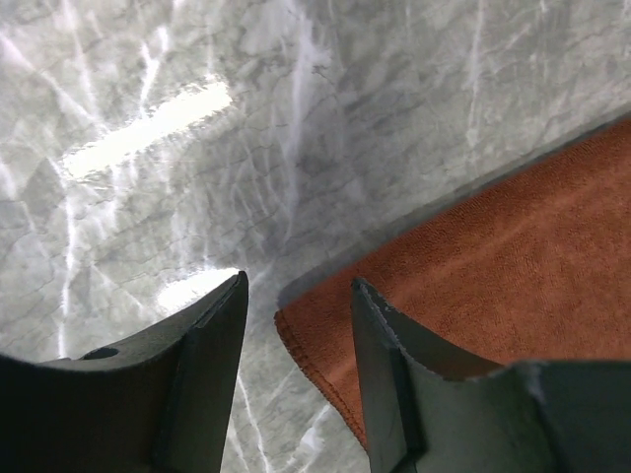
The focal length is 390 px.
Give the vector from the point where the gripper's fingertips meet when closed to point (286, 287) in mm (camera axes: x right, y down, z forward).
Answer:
(-7, 4, 27)

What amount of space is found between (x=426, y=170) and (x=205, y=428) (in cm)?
12.7

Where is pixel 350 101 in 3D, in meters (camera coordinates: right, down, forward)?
(0.014, -0.053, 0.150)

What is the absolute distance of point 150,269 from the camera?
165 mm

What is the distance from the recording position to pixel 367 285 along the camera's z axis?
0.438 ft

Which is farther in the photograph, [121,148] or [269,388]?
[269,388]

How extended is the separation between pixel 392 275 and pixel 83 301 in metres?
0.135

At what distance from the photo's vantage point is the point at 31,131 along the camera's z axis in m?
0.140

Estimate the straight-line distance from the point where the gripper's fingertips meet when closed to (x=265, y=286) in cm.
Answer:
3.0

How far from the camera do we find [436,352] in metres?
0.078

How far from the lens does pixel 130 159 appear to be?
148 millimetres

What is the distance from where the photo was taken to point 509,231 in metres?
0.168

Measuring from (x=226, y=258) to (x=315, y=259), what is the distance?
0.039 metres

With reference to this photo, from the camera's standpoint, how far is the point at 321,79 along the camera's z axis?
0.479 ft

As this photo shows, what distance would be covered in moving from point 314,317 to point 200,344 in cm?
8.2

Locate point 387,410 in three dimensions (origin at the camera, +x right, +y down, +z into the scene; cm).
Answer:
(1.5, 3.5, 7.8)

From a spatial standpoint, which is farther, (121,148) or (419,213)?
(419,213)

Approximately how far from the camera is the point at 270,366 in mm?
191

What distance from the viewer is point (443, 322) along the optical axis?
18.5 cm

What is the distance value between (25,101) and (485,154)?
17.9cm

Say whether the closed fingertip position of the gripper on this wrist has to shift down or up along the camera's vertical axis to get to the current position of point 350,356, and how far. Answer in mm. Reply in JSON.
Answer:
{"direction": "down", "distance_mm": 35}

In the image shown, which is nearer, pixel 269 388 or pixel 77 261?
pixel 77 261

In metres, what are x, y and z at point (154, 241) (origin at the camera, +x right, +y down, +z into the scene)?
(-0.067, 0.001, 0.161)

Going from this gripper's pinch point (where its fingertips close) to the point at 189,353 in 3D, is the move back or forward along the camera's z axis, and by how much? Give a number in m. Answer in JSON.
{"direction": "back", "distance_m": 0.066}

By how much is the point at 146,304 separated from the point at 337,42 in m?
0.134
